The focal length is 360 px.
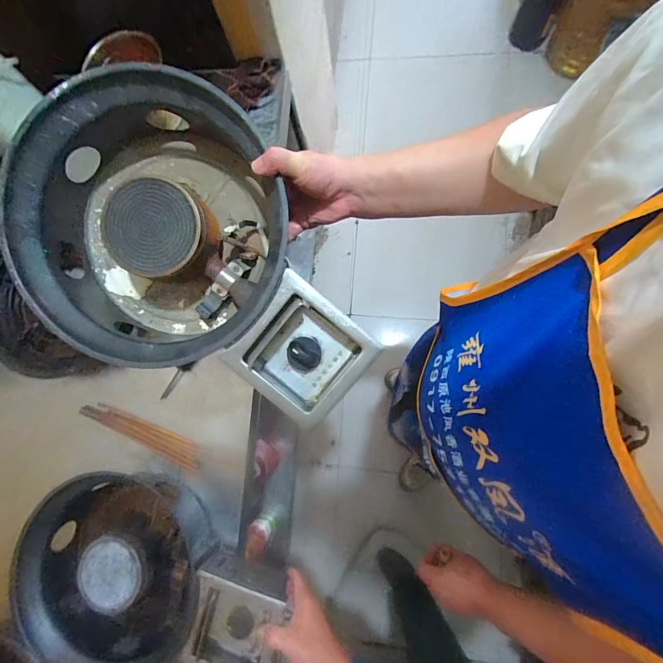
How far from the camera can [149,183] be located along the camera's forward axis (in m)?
0.421

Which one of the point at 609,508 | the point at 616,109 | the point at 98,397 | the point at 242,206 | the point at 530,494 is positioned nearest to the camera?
the point at 616,109

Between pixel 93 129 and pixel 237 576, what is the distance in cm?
70.4

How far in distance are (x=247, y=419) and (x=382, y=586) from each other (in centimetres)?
99.7

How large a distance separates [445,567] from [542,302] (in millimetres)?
493

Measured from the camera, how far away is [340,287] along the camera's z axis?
1.448 metres

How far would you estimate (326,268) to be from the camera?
1397 mm

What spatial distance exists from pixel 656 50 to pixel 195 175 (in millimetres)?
483

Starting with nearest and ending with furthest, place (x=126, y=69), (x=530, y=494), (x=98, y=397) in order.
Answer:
1. (x=530, y=494)
2. (x=126, y=69)
3. (x=98, y=397)

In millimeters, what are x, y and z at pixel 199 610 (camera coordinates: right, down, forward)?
(-206, 431, 555)

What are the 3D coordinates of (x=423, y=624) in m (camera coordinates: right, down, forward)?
(0.302, 0.979, 1.229)

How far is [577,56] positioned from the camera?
1.471 meters

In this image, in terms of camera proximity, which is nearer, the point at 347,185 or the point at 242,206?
the point at 347,185

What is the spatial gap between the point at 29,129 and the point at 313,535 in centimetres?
140.4

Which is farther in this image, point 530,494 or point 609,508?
point 530,494

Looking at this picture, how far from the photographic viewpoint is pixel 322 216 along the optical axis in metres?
0.446

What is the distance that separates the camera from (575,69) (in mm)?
1501

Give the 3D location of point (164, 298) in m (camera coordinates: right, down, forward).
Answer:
(-0.248, -0.049, 0.529)

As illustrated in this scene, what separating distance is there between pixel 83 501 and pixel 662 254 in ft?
2.858

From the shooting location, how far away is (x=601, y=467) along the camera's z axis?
0.818ft

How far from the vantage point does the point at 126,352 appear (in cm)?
43.4

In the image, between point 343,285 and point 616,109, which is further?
point 343,285

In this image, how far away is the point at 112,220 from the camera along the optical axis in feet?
1.384
